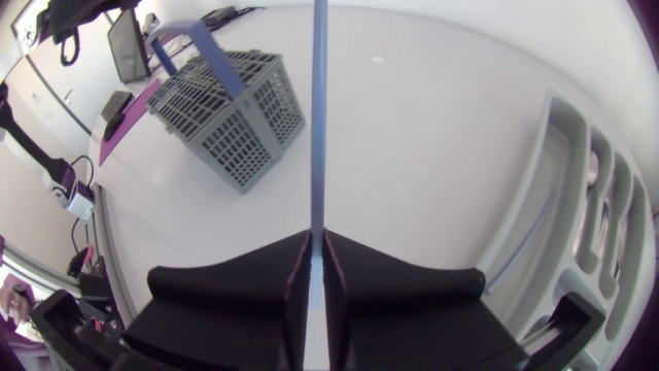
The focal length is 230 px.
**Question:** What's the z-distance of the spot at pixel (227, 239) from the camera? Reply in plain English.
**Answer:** 0.272 meters.

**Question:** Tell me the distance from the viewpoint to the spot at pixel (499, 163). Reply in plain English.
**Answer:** It's 0.234 meters away.

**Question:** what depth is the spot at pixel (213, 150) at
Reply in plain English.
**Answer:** Roughly 0.234 meters from the viewpoint.

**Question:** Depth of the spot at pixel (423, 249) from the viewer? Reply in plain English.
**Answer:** 0.212 meters or so.

